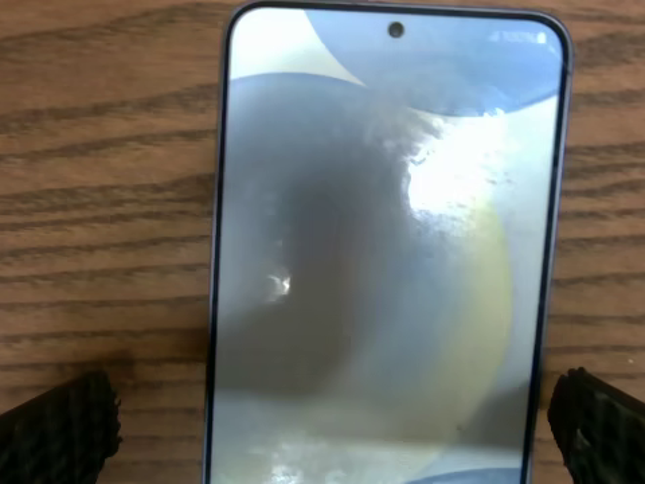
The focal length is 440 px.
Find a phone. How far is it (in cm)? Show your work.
Location: (395, 101)
Endpoints: (213, 239), (551, 256)
Size in the image = sqrt((551 - 213)^2 + (256 - 239)^2) = 338 px
True size: about 8.1 cm
Depth = focal length * true size / size in the image = 440 * 8.1 / 338 = 10.5 cm
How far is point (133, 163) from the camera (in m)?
0.104
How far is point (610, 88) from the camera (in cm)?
10.0
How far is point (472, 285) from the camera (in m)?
0.104
